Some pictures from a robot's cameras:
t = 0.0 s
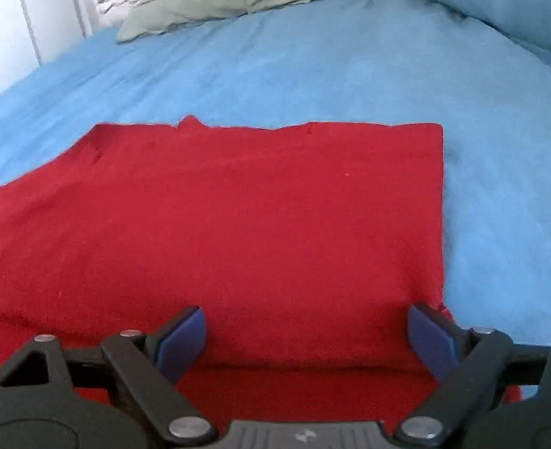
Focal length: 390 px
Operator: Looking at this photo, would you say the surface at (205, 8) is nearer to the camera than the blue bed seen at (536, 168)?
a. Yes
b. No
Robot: b
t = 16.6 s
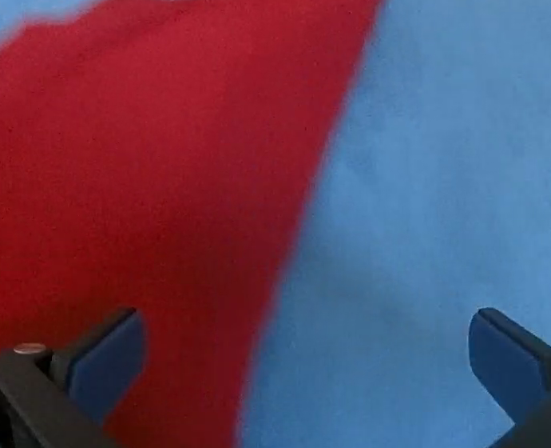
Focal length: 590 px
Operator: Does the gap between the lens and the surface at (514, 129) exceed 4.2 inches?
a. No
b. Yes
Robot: b
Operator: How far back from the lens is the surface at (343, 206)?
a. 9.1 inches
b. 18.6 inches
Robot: a
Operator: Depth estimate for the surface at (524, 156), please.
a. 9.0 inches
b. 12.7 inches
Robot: a
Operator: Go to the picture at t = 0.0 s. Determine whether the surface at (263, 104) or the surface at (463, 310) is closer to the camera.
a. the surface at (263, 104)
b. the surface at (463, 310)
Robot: b
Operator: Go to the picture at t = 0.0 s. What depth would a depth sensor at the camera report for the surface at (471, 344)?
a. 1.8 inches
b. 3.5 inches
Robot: b
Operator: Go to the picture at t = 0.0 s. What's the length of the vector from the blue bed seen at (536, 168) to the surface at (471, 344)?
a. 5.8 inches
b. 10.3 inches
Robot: a
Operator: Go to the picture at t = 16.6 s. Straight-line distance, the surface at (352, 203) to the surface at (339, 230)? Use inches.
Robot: 0.5 inches
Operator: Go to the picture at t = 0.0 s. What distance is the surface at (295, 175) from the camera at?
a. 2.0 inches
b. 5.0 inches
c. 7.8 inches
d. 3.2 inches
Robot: c
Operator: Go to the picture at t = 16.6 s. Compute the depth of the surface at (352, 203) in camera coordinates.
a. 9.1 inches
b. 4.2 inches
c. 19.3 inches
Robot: a
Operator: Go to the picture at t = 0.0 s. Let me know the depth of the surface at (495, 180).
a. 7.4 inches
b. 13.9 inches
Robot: a
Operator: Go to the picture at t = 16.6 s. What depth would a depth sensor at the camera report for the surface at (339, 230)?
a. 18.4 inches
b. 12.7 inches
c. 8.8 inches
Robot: c
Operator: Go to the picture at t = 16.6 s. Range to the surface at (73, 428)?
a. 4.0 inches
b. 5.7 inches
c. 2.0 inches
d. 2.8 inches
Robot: d
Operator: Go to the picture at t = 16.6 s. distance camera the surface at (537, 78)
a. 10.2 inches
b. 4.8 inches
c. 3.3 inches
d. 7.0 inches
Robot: a
